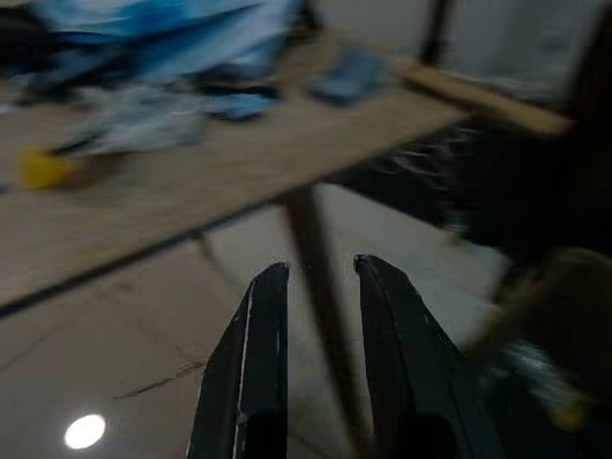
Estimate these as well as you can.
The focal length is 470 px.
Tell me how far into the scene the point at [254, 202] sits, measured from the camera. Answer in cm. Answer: around 29.1 cm
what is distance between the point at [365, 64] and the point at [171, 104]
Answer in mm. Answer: around 186 mm
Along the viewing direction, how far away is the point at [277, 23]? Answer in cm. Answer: around 43.2 cm
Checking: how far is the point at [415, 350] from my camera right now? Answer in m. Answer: around 0.078 m
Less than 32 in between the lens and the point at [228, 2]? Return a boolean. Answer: true
